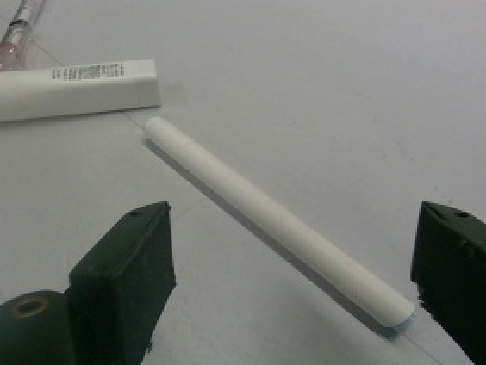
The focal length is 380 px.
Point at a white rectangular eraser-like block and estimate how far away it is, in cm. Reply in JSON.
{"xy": [62, 86], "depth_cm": 18.5}
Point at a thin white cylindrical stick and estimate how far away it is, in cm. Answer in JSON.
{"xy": [274, 216], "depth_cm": 15.4}
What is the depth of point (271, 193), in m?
0.172
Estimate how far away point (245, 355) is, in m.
0.128
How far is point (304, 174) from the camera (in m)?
0.180
